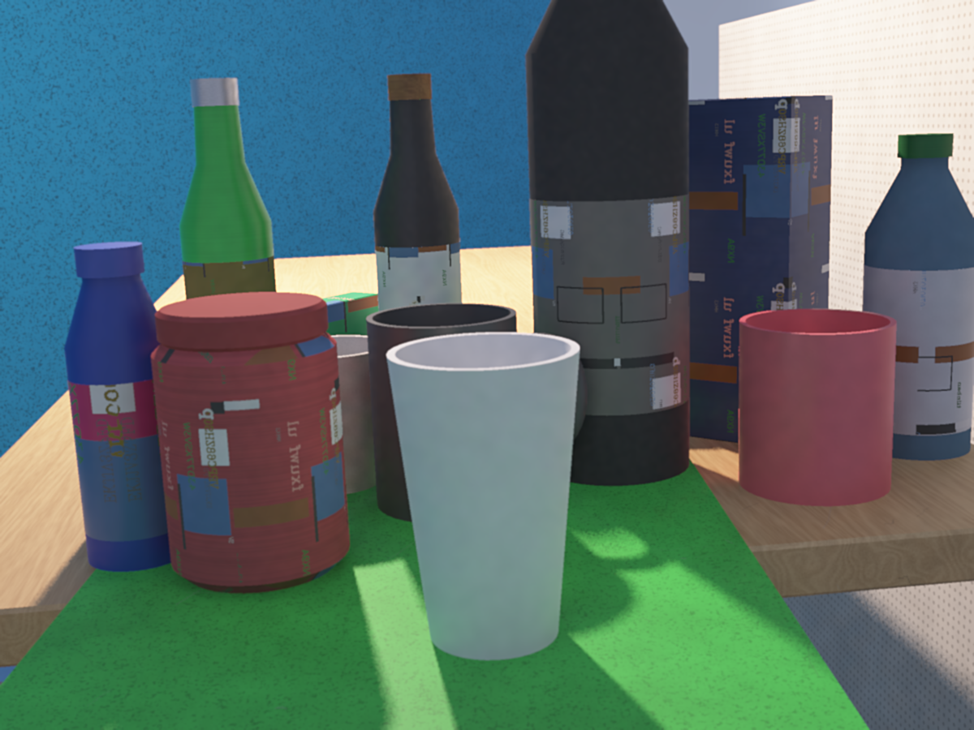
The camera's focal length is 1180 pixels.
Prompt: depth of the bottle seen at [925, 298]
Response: Approx. 658mm

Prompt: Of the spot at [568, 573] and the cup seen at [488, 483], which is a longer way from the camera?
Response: The spot at [568, 573]

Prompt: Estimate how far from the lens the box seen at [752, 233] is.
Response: Approx. 695mm

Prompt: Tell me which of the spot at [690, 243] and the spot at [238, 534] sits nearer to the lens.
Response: The spot at [238, 534]

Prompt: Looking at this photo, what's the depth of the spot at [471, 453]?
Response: Approx. 419mm

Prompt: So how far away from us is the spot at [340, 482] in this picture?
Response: Approx. 533mm

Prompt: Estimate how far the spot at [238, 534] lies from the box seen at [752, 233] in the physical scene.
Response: Approx. 358mm

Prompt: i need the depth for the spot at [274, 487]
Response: Approx. 503mm

